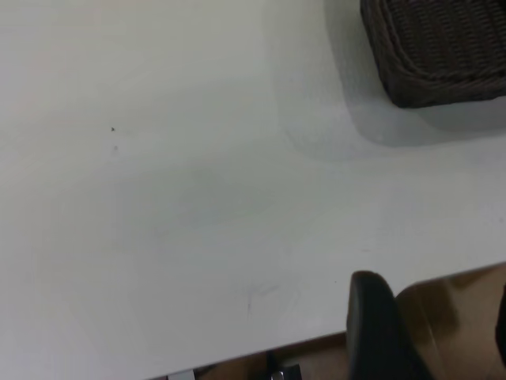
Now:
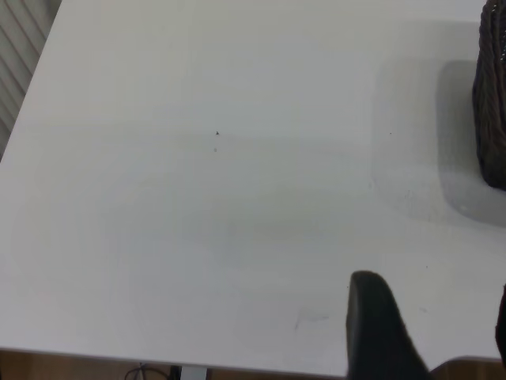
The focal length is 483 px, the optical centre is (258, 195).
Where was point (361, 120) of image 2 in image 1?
[258, 73]
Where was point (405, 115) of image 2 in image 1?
[300, 56]
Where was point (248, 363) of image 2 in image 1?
[211, 356]
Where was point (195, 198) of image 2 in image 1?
[109, 204]
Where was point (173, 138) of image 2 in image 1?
[66, 146]
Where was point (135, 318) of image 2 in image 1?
[83, 348]
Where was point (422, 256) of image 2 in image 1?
[351, 196]
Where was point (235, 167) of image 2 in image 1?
[142, 159]
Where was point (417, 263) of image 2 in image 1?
[348, 205]
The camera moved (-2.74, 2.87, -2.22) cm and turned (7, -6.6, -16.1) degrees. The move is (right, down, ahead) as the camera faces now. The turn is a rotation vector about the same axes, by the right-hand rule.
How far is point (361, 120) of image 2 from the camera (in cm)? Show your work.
In image 1: (258, 73)
Lens distortion: small
With the camera's turn undone = (258, 73) rotated by (-7, 6.6, 16.1) degrees = (338, 145)
Disparity in y = 145 − 120 = 25 px
Pixels from centre = 145 − 195 = -50 px
Depth = (focal length × move down − pixels from centre × move ahead) / disparity = (483 × 2.87 − (-50) × (-2.22)) / 25 = (1386.21 − 111) / 25 = 1275.21 / 25 = 51.0 cm
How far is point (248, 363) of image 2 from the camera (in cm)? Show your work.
In image 1: (211, 356)
Lens distortion: small
With the camera's turn undone = (211, 356) rotated by (-7, 6.6, 16.1) degrees = (212, 409)
Disparity in y = 409 − 363 = 46 px
Pixels from centre = 409 − 195 = 214 px
Depth = (focal length × move down − pixels from centre × move ahead) / disparity = (483 × 2.87 − 214 × (-2.22)) / 46 = (1386.21 − (-475.08)) / 46 = 1861.29 / 46 = 40.5 cm
